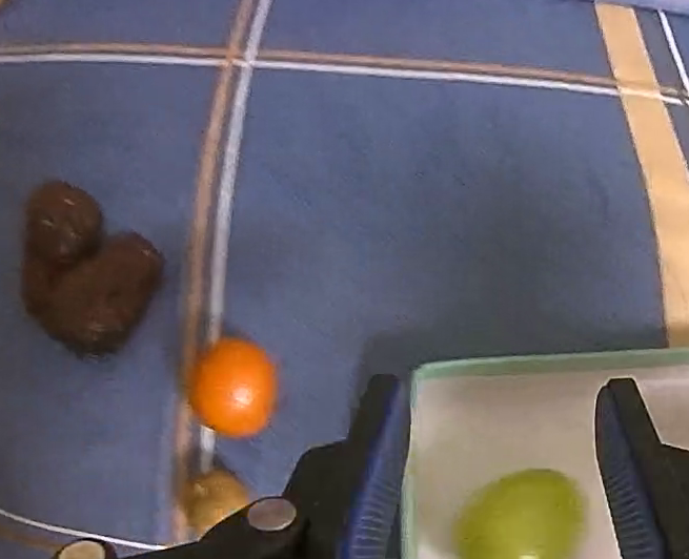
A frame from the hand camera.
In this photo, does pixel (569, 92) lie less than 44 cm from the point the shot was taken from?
Yes.

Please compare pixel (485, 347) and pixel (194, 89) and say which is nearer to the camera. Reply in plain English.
Pixel (485, 347) and pixel (194, 89) differ in depth, and the closer of them is pixel (485, 347).

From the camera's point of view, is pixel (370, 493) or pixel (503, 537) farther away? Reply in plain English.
Comparing pixel (370, 493) and pixel (503, 537), the more distant object is pixel (503, 537).

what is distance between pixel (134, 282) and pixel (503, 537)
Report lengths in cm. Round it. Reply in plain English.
The actual distance between pixel (134, 282) and pixel (503, 537) is close to 16 cm.

